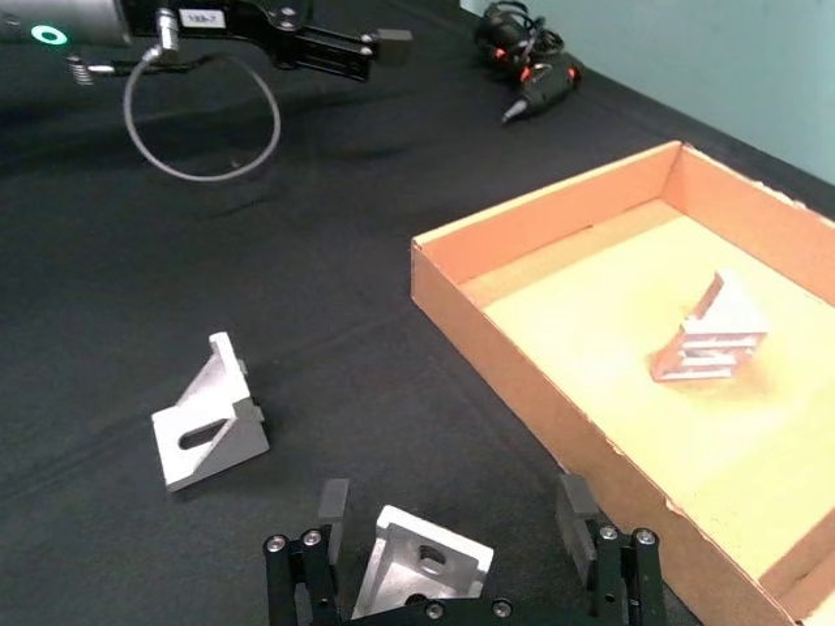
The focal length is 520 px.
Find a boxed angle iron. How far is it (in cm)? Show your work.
Position in the image: (711, 337)
Endpoints: (687, 380), (748, 294)
Size in pixels = sqrt((748 - 687)^2 + (380 - 294)^2) = 105 px
True size: about 4.7 cm
Distance = focal length * true size / size in pixels = 520 * 4.7 / 105 = 23.3 cm
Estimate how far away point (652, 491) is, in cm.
16.5
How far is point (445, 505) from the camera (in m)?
0.199
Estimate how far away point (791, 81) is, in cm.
59.3
